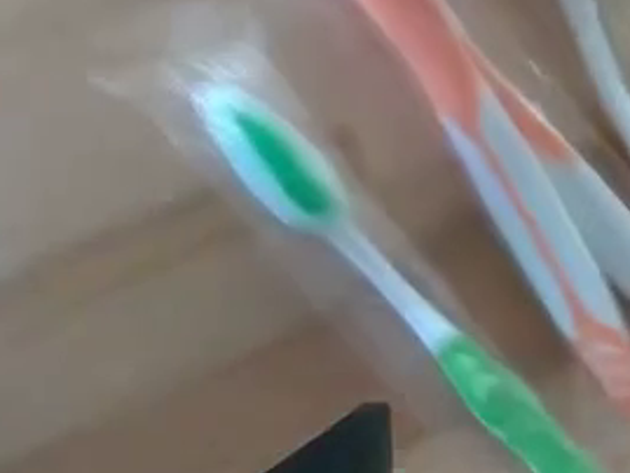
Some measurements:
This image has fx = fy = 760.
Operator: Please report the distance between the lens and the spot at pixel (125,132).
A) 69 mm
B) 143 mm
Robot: B
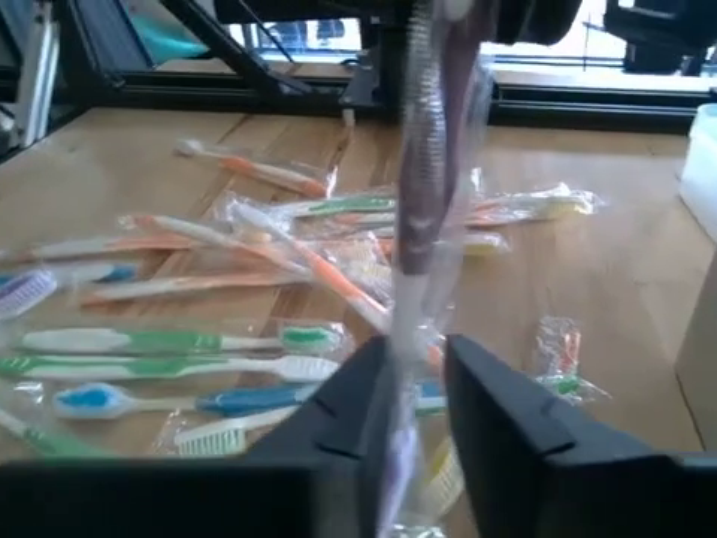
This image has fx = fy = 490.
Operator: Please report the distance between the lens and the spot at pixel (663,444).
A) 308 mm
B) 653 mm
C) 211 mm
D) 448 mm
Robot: C
